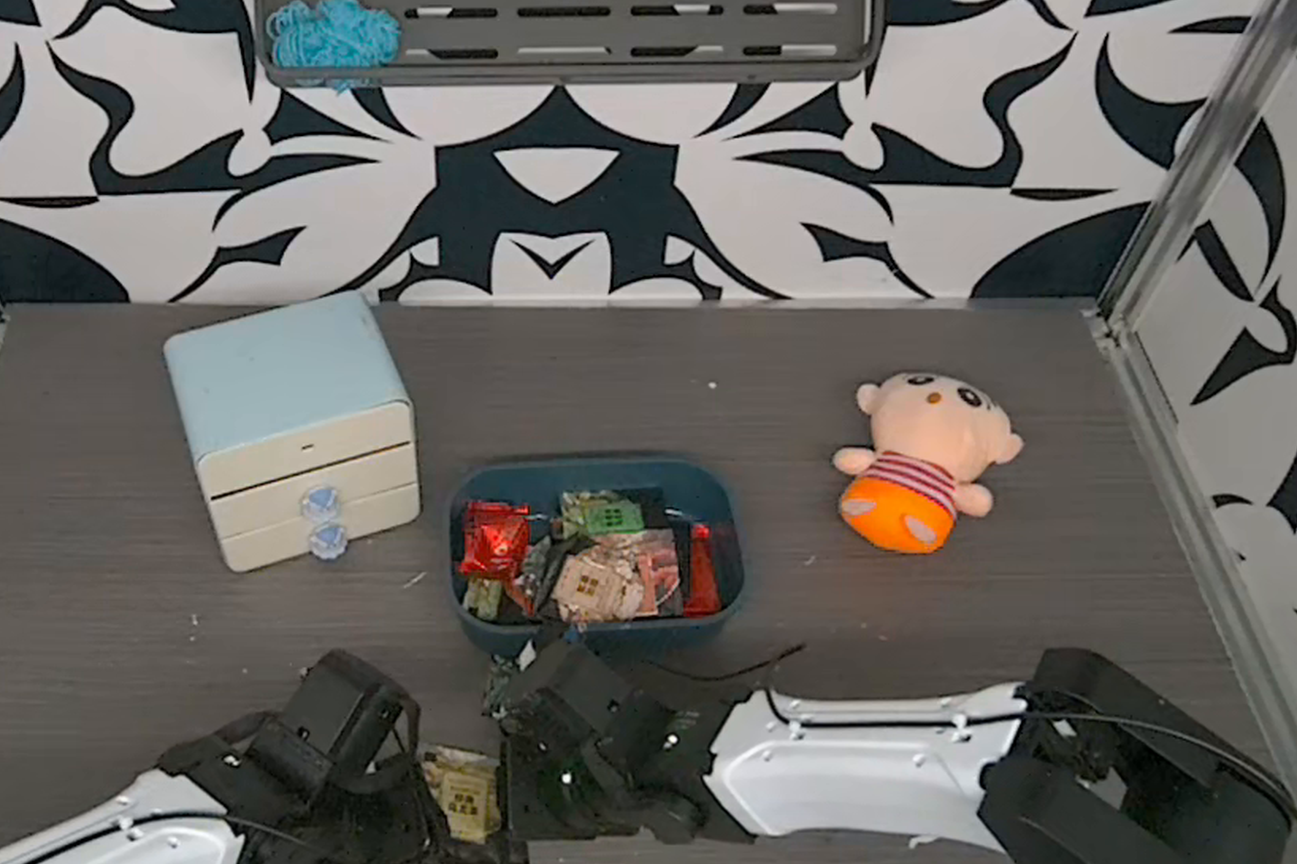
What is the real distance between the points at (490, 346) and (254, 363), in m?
0.34
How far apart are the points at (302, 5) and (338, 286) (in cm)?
36.0
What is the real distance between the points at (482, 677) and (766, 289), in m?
0.54
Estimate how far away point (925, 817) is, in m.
0.55
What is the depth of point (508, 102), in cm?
109.3
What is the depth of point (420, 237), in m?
1.20
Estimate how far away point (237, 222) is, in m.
1.18
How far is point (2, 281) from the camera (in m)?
1.24
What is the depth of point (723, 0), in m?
0.95
